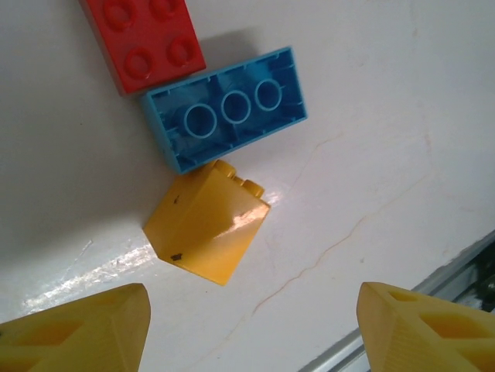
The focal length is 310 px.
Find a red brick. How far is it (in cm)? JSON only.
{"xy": [144, 39], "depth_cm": 10.3}
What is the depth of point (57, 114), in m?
0.111
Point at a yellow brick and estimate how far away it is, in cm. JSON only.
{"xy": [207, 230], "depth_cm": 11.5}
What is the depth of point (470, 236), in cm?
28.0
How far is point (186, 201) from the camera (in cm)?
11.5
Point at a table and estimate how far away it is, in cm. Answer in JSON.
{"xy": [371, 117], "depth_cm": 18.9}
